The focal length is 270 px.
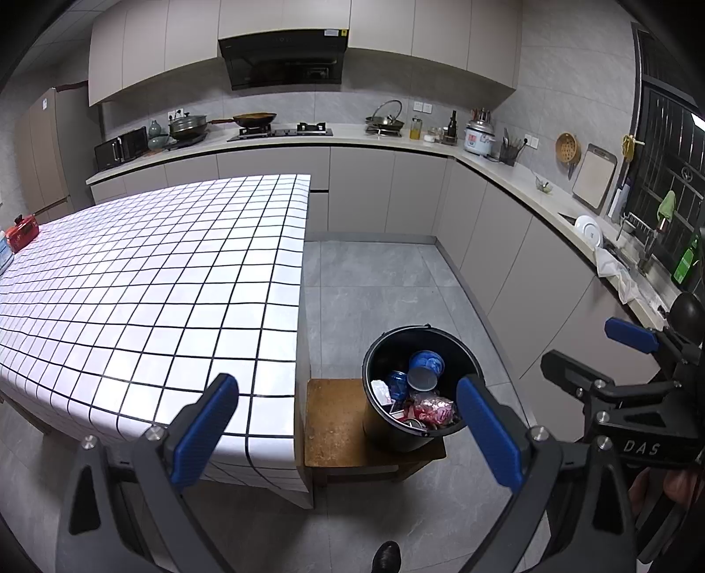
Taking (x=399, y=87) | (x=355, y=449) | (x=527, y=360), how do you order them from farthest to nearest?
(x=399, y=87) > (x=527, y=360) > (x=355, y=449)

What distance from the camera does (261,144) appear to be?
4.873 feet

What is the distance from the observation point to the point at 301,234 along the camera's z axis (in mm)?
429

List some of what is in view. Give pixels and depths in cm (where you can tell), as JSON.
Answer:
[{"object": "white checked tabletop", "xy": [146, 287], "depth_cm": 30.9}, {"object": "low wooden stool", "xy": [335, 423], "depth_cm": 63.0}, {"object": "back wall", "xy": [301, 106], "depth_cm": 172.9}, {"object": "black bucket", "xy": [378, 423]}]

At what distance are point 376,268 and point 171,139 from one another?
2035 mm

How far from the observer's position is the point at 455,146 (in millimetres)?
1760

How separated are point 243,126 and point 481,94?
79.02 inches

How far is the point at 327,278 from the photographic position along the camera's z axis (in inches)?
67.97

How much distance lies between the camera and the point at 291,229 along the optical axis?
43.5 centimetres

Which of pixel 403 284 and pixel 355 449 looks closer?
pixel 355 449

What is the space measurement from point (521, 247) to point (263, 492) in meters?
1.528

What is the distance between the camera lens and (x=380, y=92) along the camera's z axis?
65.98 inches

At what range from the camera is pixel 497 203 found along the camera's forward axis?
121.2 centimetres

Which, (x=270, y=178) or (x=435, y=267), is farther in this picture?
(x=435, y=267)

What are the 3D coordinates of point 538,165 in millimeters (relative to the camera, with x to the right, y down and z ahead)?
(1369, -955, 1356)

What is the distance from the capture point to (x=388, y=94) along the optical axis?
1.686 m

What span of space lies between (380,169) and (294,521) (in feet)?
6.452

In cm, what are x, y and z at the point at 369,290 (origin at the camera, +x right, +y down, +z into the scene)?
(16.0, -7.2, 166.7)
